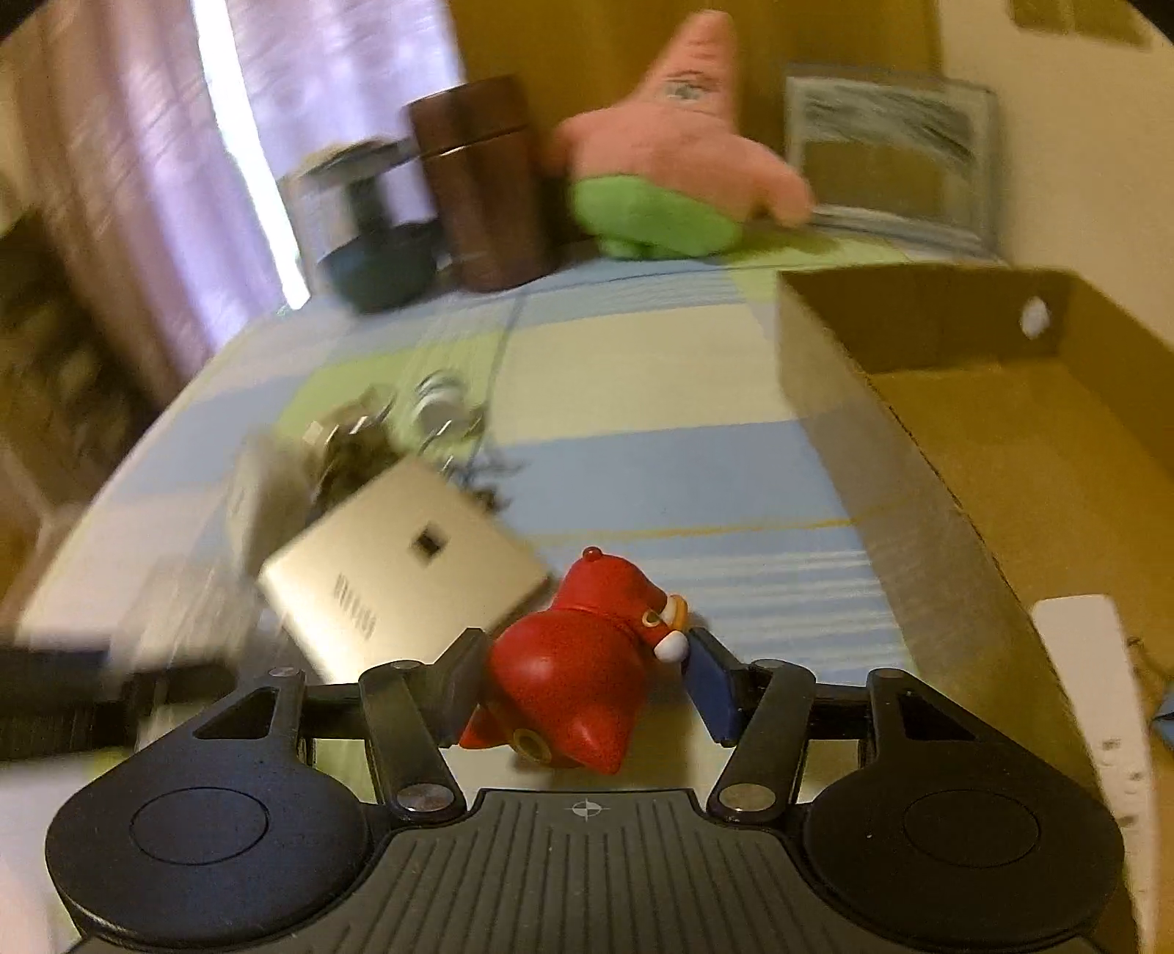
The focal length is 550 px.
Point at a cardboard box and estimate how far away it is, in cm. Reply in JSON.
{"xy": [1000, 465], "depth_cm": 20.1}
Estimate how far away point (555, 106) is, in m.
0.425
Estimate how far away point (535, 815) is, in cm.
5.5
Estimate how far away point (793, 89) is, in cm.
38.0
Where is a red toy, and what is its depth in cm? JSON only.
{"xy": [569, 671], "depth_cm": 11.5}
